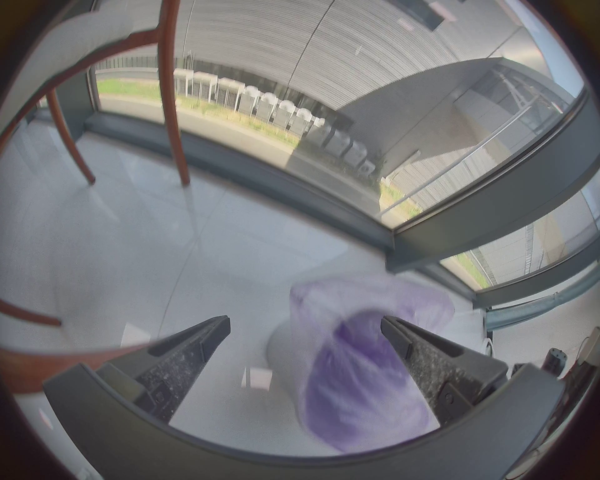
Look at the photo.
Input: What's the z-distance of the spot at <282, 163> from the camera? Use centimeters.
Output: 48.3 cm
Input: Does the spot at <384, 220> sit beyond the 75 cm mark from the camera? Answer yes or no.
Output: No
Input: How far is the spot at <400, 237> from me, looking through this camera? Use centimeters.
Output: 56.4 cm
